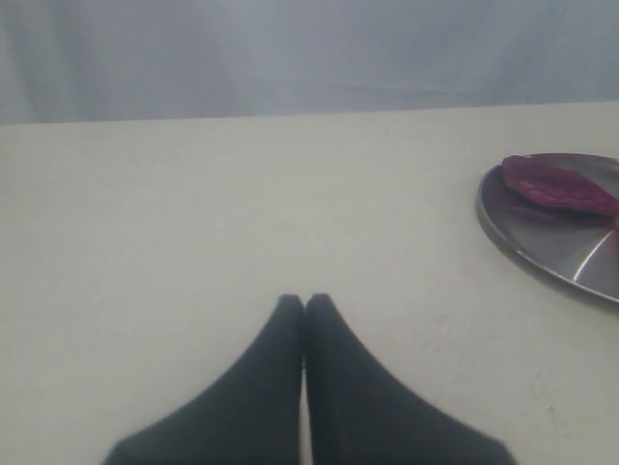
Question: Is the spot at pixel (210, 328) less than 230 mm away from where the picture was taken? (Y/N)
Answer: N.

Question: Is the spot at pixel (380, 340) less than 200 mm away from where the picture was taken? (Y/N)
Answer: N.

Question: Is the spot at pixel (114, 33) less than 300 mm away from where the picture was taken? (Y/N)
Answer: N.

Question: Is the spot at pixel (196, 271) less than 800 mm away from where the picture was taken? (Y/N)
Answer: Y.

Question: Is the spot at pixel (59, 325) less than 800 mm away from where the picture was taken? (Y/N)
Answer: Y.

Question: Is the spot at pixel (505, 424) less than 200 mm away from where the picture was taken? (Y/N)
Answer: N.

